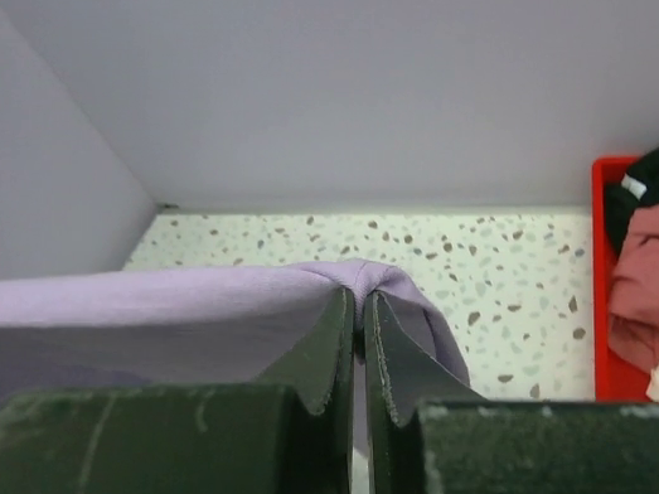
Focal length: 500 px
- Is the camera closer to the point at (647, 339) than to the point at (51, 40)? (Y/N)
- Y
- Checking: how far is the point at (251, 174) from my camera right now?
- 96.5 cm
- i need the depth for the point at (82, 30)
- 80.9 cm
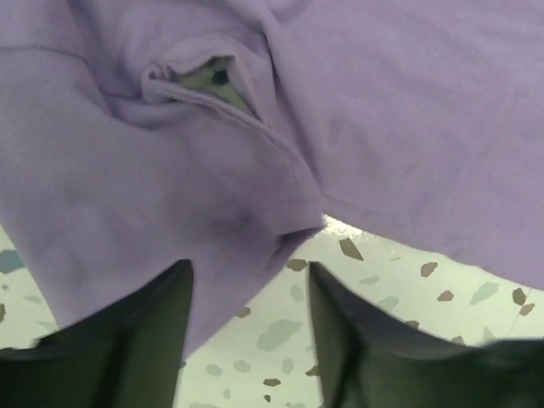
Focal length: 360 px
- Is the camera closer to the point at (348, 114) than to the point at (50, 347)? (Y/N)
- N
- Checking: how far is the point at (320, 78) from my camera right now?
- 16.6 cm
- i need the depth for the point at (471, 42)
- 17.1 cm
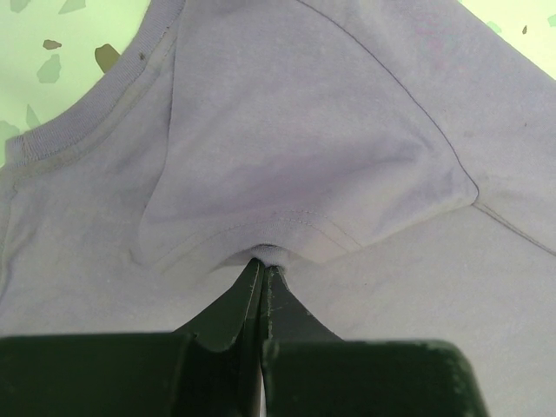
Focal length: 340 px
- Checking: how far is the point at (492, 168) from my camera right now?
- 22.5 cm
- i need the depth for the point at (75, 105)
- 18.6 cm
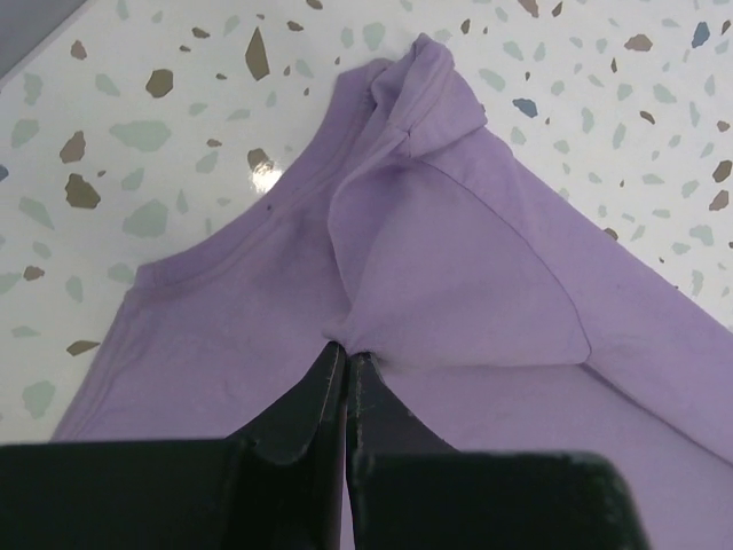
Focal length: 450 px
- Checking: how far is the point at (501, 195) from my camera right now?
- 28.9 cm
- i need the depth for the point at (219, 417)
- 27.7 cm
